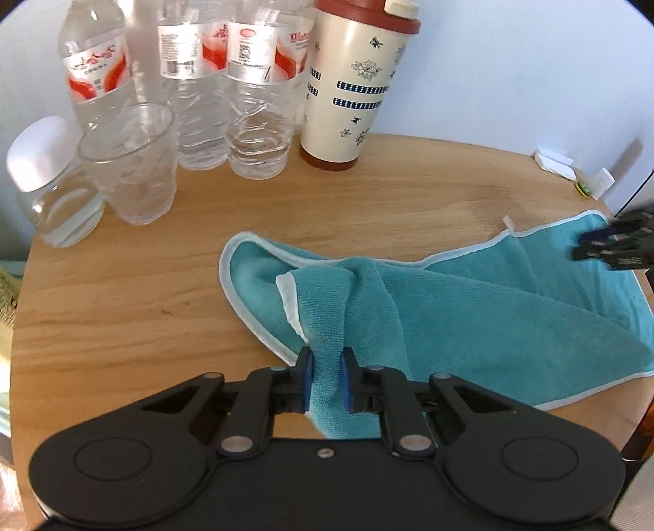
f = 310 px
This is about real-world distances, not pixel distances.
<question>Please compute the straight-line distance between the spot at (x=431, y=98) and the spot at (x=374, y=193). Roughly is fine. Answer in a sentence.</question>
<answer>The real-world distance between the spot at (x=431, y=98) and the spot at (x=374, y=193) is approximately 0.18 meters.</answer>
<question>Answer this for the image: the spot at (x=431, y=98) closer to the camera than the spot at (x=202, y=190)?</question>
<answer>no</answer>
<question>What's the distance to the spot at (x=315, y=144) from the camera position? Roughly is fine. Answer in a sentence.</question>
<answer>The spot at (x=315, y=144) appears at a camera distance of 0.30 meters.</answer>
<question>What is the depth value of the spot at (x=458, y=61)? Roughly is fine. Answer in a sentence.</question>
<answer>The spot at (x=458, y=61) has a depth from the camera of 0.30 meters.</answer>
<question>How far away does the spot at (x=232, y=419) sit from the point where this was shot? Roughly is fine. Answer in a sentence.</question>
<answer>The camera sees the spot at (x=232, y=419) at a depth of 0.07 meters.</answer>
